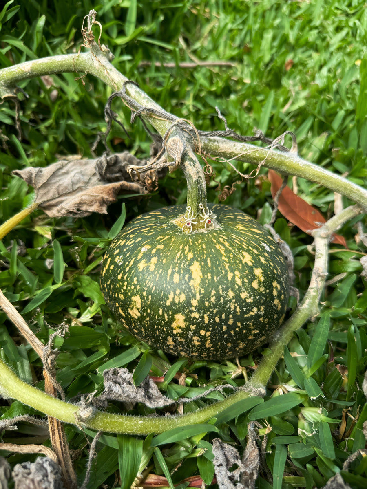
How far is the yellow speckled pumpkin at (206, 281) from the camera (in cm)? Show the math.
Endpoints: (100, 281), (288, 281)
Physical size ≈ 15.5 cm
Size in pixels = 288 − 100 = 188 px
Focal length ≈ 350 px
Distance = focal length × physical size / size in pixels = 350 × 15.5 / 188 = 28.9 cm
